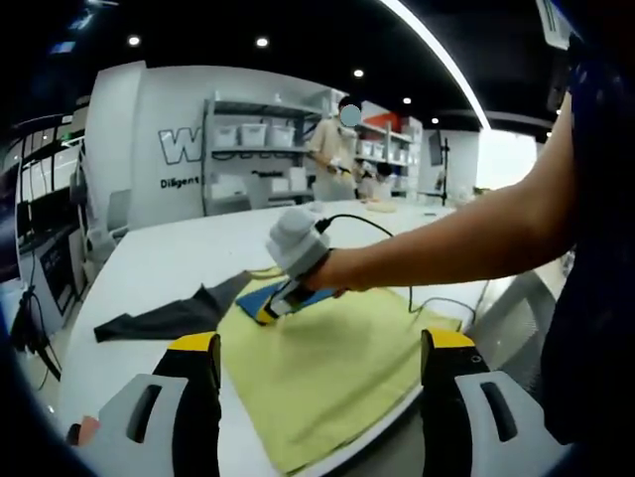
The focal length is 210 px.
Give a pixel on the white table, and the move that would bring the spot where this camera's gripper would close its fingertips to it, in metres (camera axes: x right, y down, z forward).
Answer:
[169, 258], offset (-0.471, 0.015, 0.403)

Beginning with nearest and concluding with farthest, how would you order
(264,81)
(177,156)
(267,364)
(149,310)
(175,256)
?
(267,364), (149,310), (175,256), (177,156), (264,81)

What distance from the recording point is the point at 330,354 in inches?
10.75

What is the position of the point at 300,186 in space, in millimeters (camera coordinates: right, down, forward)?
(-284, -664, 2670)

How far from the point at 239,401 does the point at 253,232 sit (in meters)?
0.690

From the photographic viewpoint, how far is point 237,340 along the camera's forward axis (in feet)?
0.922

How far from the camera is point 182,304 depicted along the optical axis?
12.91 inches

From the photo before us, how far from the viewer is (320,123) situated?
1.703 meters

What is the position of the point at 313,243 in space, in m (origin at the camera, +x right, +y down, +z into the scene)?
(-0.011, 0.008, 0.258)

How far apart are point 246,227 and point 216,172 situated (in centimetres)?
201.1

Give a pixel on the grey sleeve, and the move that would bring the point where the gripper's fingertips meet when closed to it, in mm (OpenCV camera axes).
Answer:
(169, 318), offset (-274, 95, 163)

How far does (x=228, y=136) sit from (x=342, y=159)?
1.254 m

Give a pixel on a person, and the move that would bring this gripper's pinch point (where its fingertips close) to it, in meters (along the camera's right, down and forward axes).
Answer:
[332, 149], offset (0.095, -0.806, 1.579)

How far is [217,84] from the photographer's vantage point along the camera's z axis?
2.007m

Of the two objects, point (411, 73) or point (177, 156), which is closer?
point (177, 156)

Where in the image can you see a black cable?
(364, 220)

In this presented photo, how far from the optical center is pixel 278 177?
3.012m

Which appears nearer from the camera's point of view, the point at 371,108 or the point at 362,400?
the point at 362,400

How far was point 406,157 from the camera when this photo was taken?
4.012m

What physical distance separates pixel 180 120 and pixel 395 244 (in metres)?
2.869

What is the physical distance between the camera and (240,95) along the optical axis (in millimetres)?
2261
